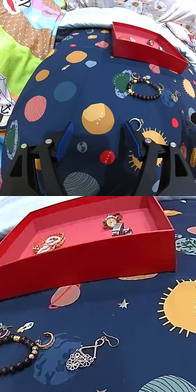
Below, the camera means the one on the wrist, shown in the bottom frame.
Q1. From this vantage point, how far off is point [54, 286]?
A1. Roughly 26.0 centimetres from the viewpoint.

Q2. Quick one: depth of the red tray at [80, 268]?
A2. Approximately 24.2 centimetres.

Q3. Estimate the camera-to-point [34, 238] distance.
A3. 43.2 centimetres or so.

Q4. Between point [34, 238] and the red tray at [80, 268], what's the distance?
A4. 23.6 centimetres

